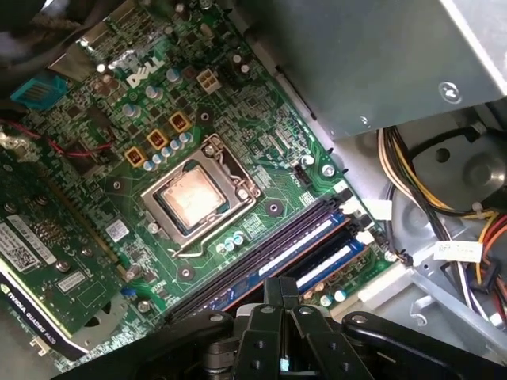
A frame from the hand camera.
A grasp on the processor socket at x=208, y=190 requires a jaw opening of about 7cm.
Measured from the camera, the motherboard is 20cm away.
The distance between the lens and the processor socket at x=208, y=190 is 20cm.
